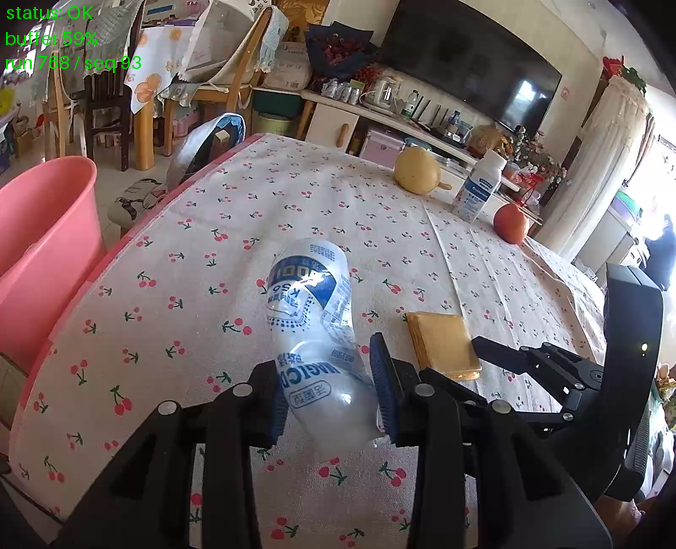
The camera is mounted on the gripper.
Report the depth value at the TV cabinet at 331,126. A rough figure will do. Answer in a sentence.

Seen from the camera, the TV cabinet at 331,126 lies at a depth of 126 centimetres.

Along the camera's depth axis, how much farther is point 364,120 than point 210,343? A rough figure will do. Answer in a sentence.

Along the depth axis, point 364,120 lies beyond point 210,343 by 113 centimetres.

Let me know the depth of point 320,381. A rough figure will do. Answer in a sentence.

In camera coordinates, point 320,381 has a depth of 8 centimetres.

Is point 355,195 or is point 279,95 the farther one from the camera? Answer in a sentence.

Of point 355,195 and point 279,95, the more remote from the camera is point 279,95.

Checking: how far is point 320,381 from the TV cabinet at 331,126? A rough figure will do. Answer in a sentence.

The distance from point 320,381 to the TV cabinet at 331,126 is 145 centimetres.

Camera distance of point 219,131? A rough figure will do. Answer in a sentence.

The distance from the camera to point 219,131 is 40 centimetres.

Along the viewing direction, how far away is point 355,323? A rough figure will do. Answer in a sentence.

Looking through the camera, point 355,323 is about 19 centimetres away.

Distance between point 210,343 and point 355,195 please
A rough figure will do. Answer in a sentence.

From point 210,343 to point 355,195 it is 27 centimetres.

